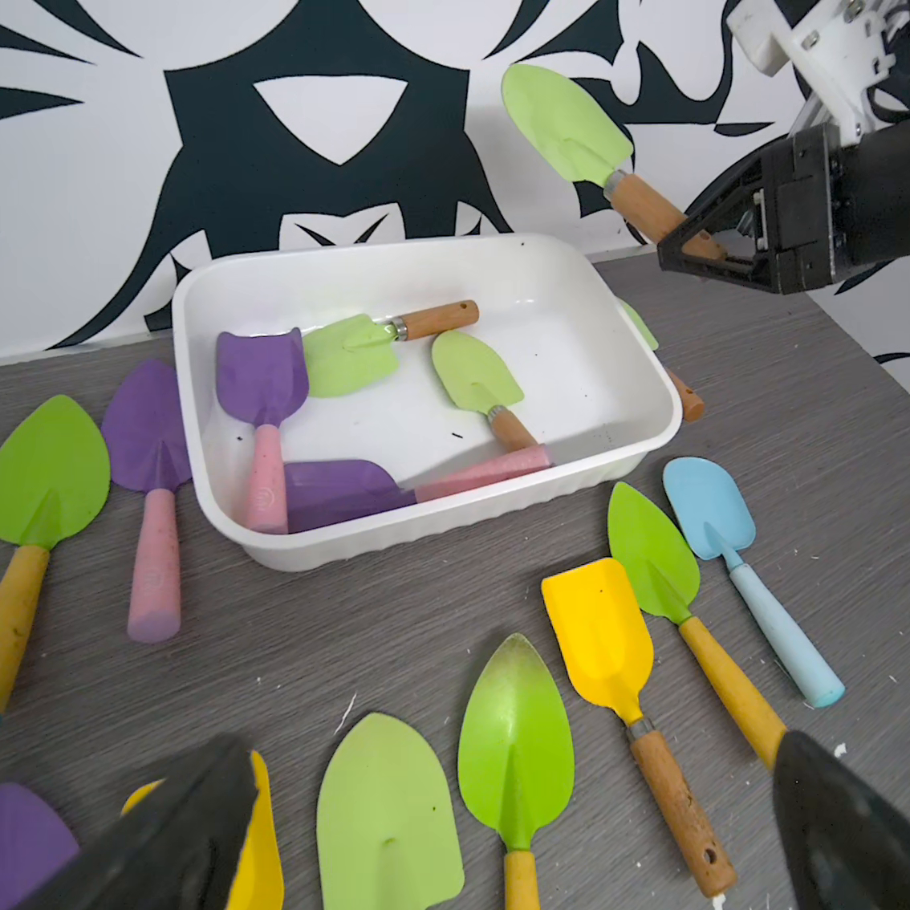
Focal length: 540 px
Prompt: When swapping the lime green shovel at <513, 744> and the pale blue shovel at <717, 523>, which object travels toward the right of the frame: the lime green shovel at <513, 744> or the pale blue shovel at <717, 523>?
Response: the lime green shovel

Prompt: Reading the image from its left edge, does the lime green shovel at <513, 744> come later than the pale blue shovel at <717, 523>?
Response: no

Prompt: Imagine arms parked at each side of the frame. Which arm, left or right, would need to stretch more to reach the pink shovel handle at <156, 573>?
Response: right

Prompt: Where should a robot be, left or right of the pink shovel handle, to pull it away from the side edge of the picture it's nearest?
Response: right

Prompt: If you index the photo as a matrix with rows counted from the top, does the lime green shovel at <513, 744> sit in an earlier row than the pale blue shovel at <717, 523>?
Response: no

